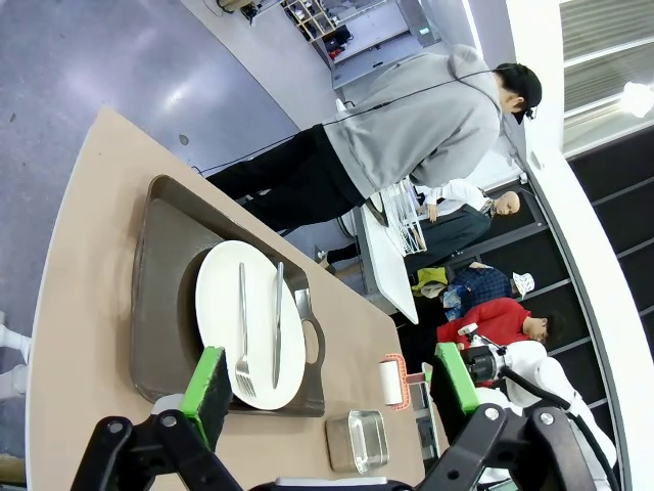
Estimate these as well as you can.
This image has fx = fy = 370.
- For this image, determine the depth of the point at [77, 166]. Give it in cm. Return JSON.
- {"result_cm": 33.9}
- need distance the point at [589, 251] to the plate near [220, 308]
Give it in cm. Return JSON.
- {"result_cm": 420.6}
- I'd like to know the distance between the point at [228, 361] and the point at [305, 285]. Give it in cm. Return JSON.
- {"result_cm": 29.0}
